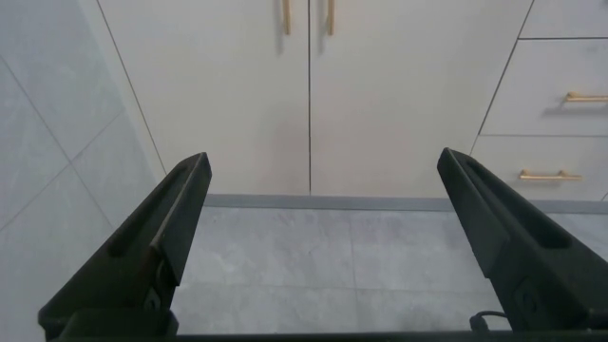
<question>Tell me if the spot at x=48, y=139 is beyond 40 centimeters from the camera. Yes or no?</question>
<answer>yes</answer>
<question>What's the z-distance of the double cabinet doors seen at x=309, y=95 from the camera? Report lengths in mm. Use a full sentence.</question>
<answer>The camera is separated from the double cabinet doors seen at x=309, y=95 by 706 millimeters.</answer>
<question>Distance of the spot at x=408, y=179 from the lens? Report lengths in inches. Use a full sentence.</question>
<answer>The distance between the lens and the spot at x=408, y=179 is 33.8 inches.</answer>
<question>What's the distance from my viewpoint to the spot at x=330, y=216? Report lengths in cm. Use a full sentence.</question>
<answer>The camera is separated from the spot at x=330, y=216 by 101.5 centimeters.</answer>
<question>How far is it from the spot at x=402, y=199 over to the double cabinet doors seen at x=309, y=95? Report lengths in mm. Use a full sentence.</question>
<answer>A straight line from the spot at x=402, y=199 to the double cabinet doors seen at x=309, y=95 would be 489 millimeters long.</answer>
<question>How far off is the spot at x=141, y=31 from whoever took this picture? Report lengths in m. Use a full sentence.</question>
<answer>The spot at x=141, y=31 is at a depth of 0.628 meters.</answer>
